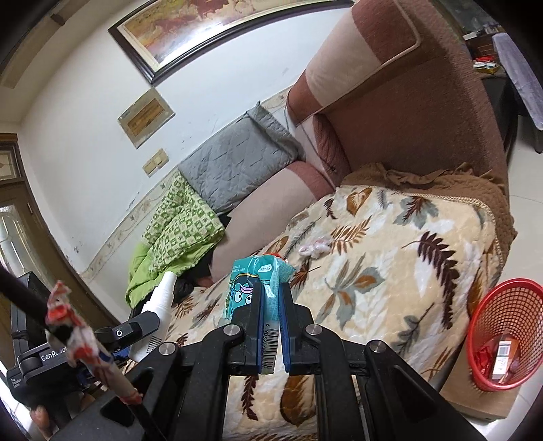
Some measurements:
[request] Is the spot at pixel x=208, y=228 in excess of 44cm from the lens? Yes or no?
[reply] Yes.
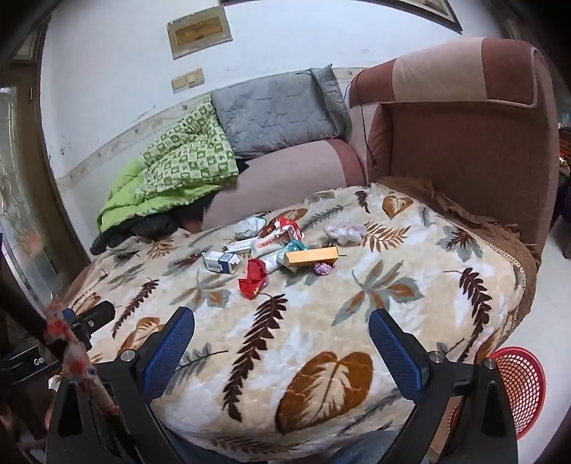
[request] Is the spot at pixel x=210, y=134 in excess of 40cm from the lens? Yes or no?
[reply] Yes.
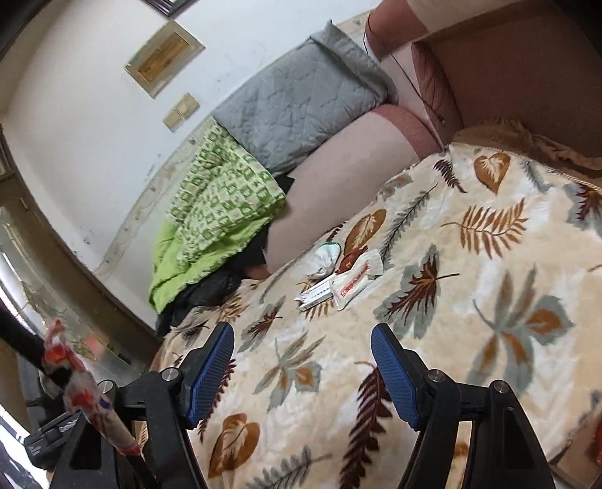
[request] Is the spot at pixel x=288, y=302 in excess of 100cm from the lens? Yes or no?
[reply] No.
